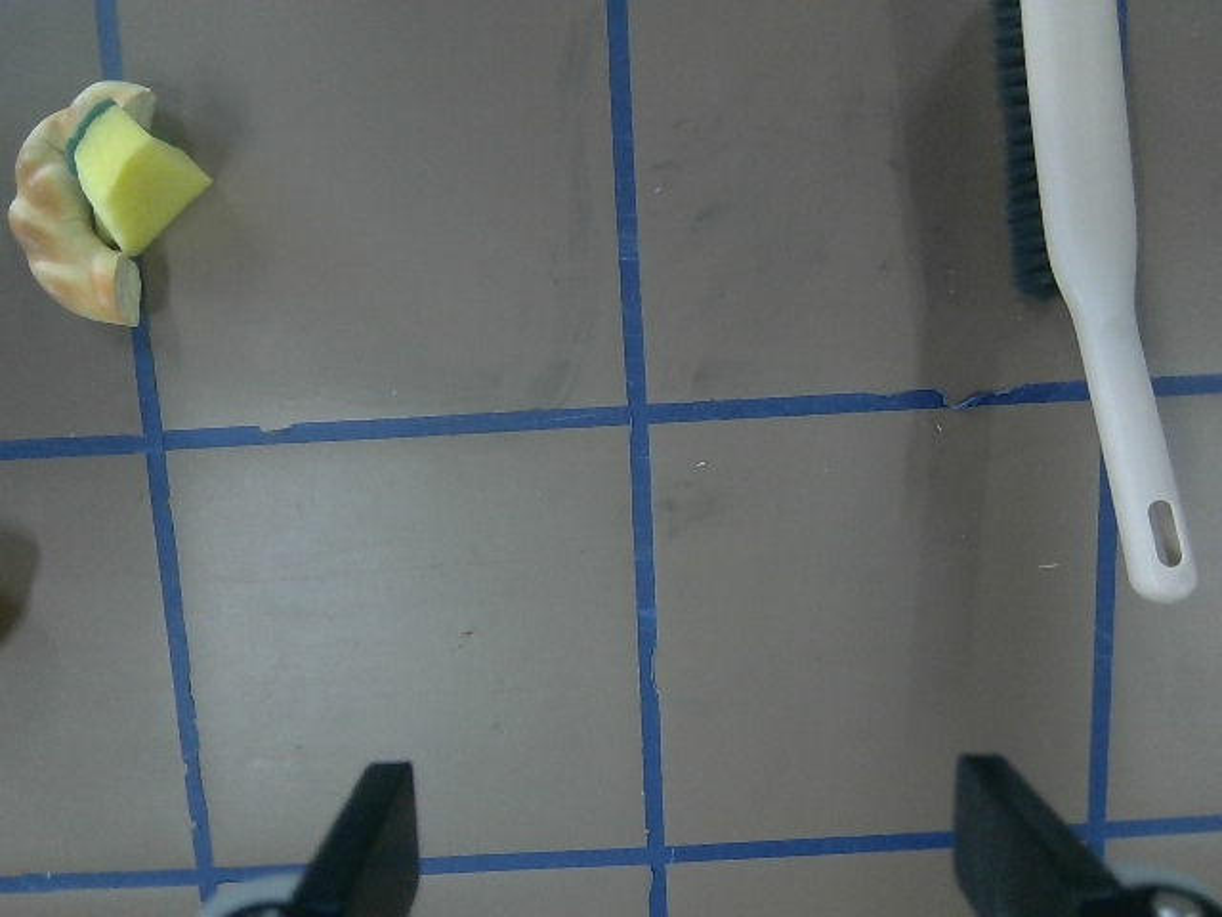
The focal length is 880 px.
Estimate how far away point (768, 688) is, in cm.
46.5
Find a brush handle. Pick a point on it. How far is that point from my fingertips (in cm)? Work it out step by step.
Where the fingertips would meet: at (681, 784), depth ≈ 16.0 cm
Brush handle: at (1156, 545), depth ≈ 36.5 cm
Forward = object depth − fingertip depth = 36.5 − 16.0 = 20.5 cm
Right of the fingertips ≈ 21.1 cm
Down from the fingertips ≈ -2.2 cm
Distance = √(forward² + right² + down²) = √(20.5² + 21.1² + (-2.2)²) = 29.5 cm
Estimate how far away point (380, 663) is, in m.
0.464
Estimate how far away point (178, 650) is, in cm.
46.3
